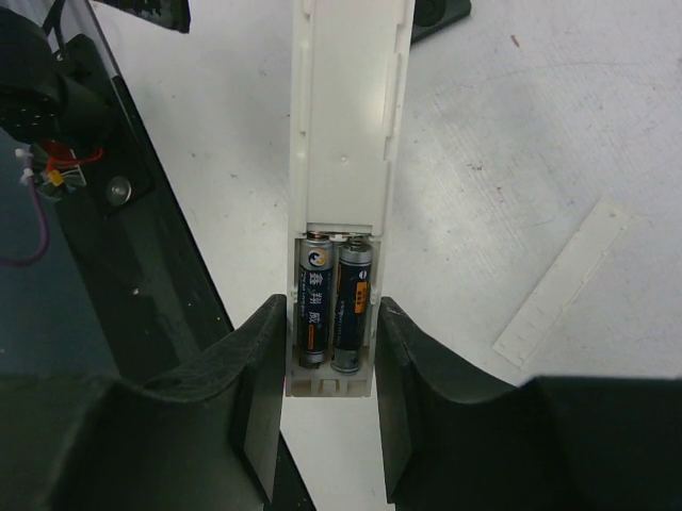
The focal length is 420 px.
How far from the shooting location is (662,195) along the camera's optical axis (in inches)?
12.67

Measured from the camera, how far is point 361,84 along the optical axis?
0.344ft

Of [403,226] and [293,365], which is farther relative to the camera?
[403,226]

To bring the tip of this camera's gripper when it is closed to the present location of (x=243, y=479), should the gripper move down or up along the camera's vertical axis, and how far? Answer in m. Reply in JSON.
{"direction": "down", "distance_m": 0.023}

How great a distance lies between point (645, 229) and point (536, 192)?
0.085m

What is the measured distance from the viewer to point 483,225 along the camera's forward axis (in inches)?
13.91

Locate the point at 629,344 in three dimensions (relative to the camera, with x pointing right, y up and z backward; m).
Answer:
(0.226, -0.070, -0.322)

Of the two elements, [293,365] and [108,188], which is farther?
[108,188]

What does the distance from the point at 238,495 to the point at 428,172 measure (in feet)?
1.073

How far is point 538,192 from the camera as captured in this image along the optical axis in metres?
0.344

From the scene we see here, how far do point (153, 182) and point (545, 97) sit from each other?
0.377m

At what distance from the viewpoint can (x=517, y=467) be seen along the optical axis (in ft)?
0.136

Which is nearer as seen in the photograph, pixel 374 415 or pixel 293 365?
pixel 293 365

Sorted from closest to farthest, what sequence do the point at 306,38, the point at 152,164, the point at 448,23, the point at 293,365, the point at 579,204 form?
the point at 306,38 < the point at 293,365 < the point at 579,204 < the point at 448,23 < the point at 152,164

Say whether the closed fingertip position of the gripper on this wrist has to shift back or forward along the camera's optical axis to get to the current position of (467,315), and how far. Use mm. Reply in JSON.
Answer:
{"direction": "forward", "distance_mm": 203}

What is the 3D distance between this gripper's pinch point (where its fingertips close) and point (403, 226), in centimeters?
23.2

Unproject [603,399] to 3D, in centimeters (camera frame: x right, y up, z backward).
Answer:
(2.1, -1.1, -3.3)

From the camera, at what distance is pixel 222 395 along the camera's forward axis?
63 millimetres

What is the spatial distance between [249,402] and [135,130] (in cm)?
44.0

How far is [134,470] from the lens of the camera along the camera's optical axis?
43mm

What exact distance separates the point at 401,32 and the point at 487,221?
0.898 ft

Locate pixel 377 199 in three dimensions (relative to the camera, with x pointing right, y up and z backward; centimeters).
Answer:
(1.1, 1.5, -11.5)

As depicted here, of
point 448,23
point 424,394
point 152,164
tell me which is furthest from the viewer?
point 152,164

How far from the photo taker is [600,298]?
32.9cm

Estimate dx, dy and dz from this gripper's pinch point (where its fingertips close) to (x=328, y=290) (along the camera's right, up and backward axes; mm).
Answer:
(0, 8, 25)

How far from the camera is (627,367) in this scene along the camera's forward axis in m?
0.322

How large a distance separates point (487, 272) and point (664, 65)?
0.211m
